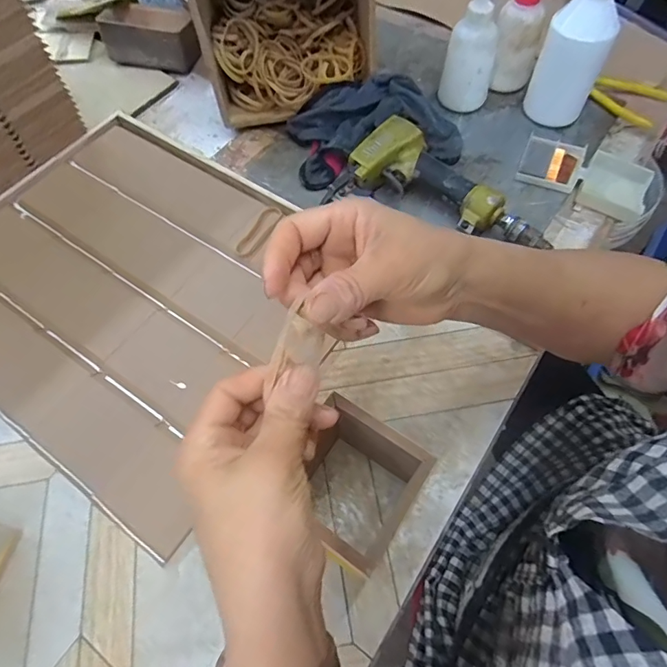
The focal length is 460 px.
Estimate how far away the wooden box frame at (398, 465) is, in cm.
34.8
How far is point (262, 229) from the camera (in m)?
0.512
